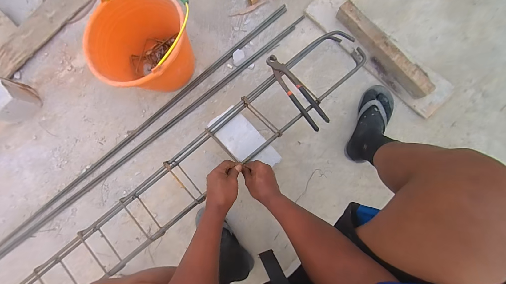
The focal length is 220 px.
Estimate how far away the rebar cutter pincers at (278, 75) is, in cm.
56.7
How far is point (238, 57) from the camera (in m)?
0.809
